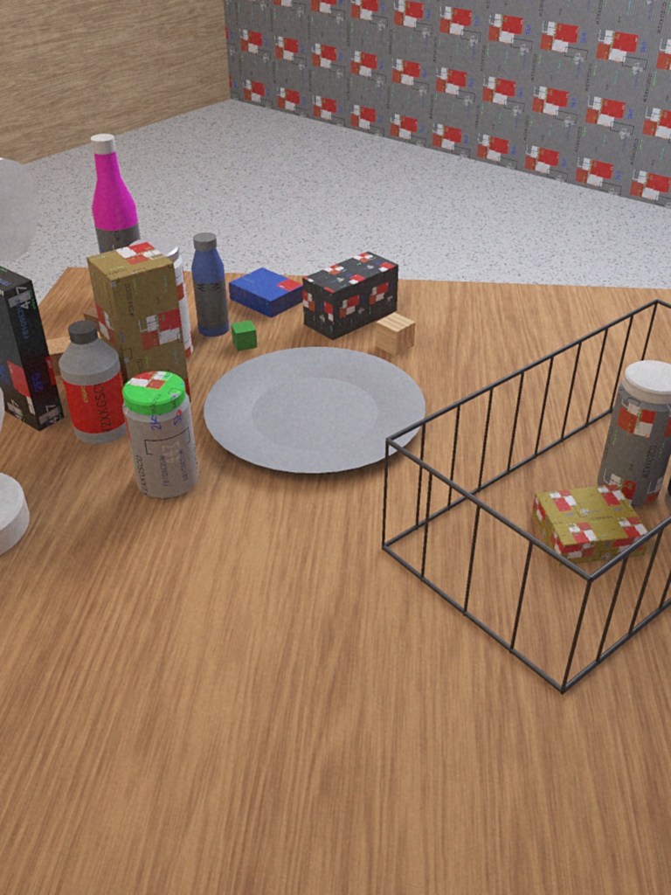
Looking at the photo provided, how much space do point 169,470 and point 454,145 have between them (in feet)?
10.618

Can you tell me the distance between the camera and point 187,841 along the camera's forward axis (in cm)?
61.4

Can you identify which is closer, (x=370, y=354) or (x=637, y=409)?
(x=637, y=409)

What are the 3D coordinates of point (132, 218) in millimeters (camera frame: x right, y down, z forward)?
(-280, -316, 1189)

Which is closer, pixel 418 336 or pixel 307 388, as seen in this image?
pixel 307 388

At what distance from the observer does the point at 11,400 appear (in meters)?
1.012

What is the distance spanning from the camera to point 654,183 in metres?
3.273

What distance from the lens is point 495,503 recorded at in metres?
0.903

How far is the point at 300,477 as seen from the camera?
0.937 m

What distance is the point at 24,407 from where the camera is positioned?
39.37 inches

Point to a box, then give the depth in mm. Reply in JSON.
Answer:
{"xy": [140, 310], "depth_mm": 947}

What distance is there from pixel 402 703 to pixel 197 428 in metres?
0.439

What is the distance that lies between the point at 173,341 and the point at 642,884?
27.74 inches

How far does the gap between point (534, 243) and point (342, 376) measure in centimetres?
216.1

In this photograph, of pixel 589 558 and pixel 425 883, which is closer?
pixel 425 883

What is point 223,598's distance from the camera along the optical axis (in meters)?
0.798

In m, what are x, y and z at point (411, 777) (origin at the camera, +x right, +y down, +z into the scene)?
(0.058, 0.250, 0.653)

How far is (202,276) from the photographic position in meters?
1.125
